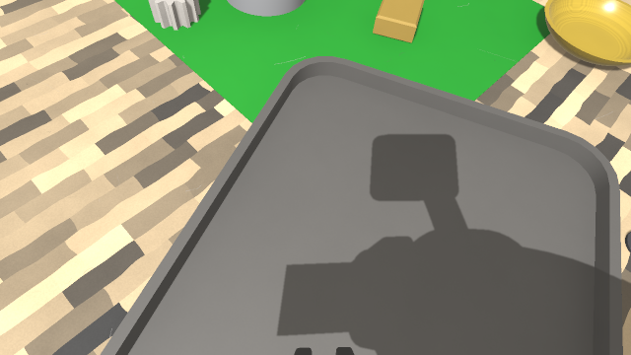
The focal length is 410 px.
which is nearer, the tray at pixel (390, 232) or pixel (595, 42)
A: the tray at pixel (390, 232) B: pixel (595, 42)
A: the tray at pixel (390, 232)
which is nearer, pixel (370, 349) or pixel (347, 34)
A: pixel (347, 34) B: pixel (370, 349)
B: pixel (370, 349)
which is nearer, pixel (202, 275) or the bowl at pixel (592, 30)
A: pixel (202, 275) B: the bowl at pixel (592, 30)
A: pixel (202, 275)
